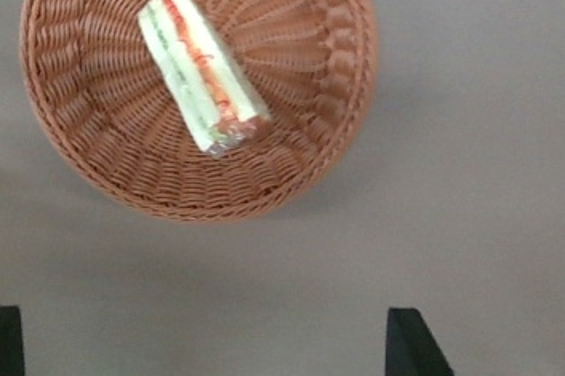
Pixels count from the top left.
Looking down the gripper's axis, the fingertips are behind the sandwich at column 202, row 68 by 32.1 cm.
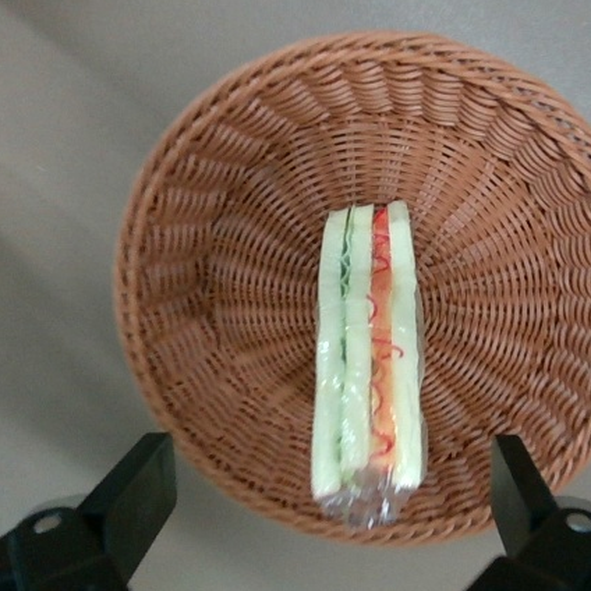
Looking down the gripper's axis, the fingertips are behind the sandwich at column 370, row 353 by 9.8 cm.
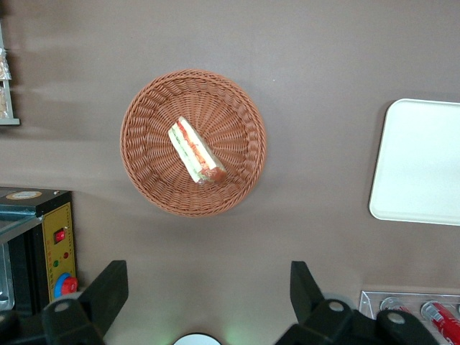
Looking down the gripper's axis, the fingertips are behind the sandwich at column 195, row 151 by 36.4 cm.
